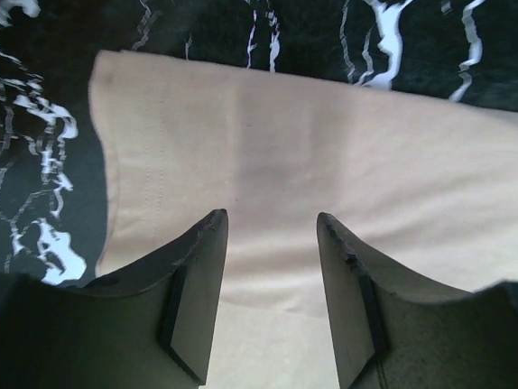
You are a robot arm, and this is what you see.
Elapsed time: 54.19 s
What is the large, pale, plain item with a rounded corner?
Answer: It looks like a piece of cloth, perhaps a towel.
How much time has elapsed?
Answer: 54.19 s
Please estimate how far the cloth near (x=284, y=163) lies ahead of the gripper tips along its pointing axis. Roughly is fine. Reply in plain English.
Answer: 35 mm from the fingertips.
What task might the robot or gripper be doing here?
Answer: It seems to be handling a cloth, possibly to grasp or fold it, though the photo alone doesn't make that certain.
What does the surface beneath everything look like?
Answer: It is a dark surface with white, marble-like streaks.
